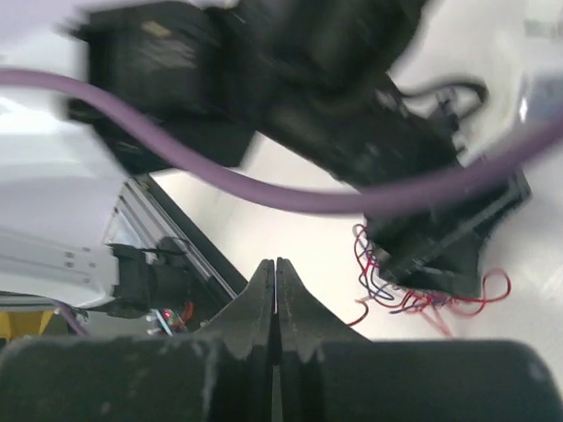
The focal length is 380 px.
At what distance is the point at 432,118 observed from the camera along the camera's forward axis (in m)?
0.24

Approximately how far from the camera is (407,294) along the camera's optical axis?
33.7 centimetres

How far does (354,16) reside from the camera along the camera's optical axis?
157mm

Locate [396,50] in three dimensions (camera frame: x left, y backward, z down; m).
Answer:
(-0.050, -0.167, -0.070)

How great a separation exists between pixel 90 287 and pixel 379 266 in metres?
0.31

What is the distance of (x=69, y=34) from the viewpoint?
0.574ft

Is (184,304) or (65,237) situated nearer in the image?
(184,304)

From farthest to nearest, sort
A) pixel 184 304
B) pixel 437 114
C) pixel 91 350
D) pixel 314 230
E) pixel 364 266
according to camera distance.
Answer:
pixel 184 304 → pixel 314 230 → pixel 364 266 → pixel 437 114 → pixel 91 350

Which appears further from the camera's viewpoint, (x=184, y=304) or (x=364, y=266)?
(x=184, y=304)

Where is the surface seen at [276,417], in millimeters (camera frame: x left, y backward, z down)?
(1, -68, 38)

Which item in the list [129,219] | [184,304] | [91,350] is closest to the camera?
[91,350]

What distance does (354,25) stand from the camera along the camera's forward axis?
0.16 meters

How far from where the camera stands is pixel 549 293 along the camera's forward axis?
0.27 metres

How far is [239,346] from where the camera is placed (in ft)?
0.23

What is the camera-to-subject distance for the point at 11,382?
0.101 ft

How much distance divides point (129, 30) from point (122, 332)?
62.1 cm

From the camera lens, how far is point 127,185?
2.472 feet

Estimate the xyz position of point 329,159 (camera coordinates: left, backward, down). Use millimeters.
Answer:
(-27, -217, -29)

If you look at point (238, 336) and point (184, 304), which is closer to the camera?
point (238, 336)

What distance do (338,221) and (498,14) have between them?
0.23m

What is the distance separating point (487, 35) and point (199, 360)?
39.6cm

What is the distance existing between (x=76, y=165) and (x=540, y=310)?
32.1cm

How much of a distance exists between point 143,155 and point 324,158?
3.84 inches
